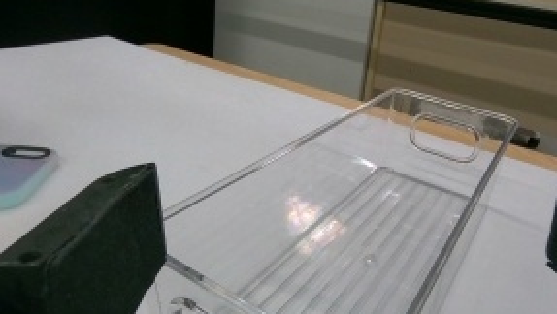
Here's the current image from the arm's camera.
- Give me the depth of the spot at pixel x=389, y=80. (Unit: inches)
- 60 inches.
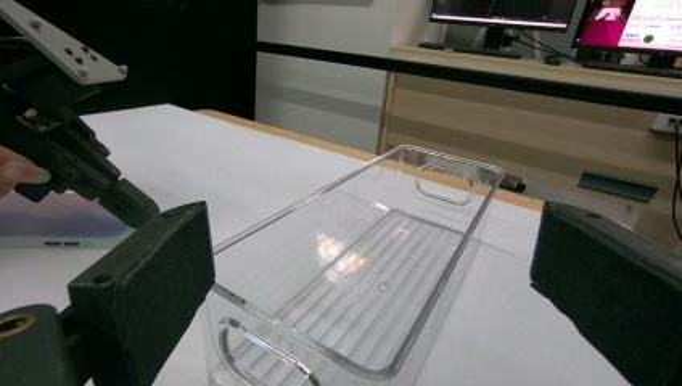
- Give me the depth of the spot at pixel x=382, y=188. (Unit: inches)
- 13 inches.
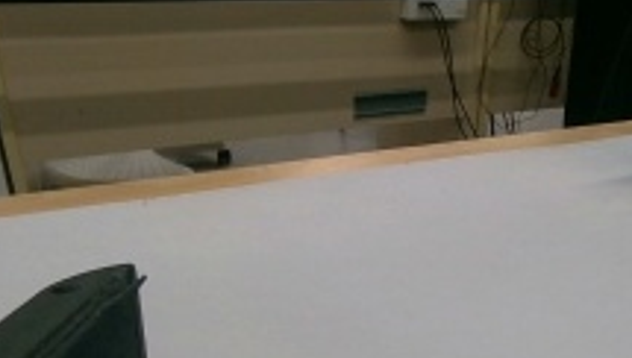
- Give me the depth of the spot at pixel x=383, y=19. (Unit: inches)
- 61 inches.
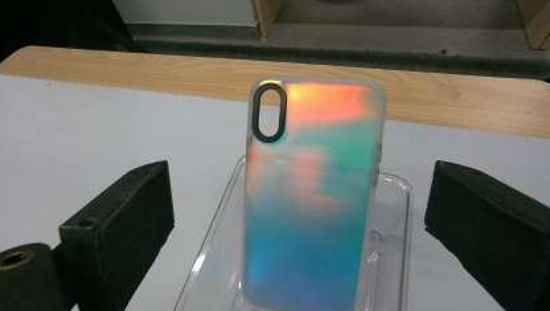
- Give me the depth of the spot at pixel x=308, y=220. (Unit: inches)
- 6 inches.
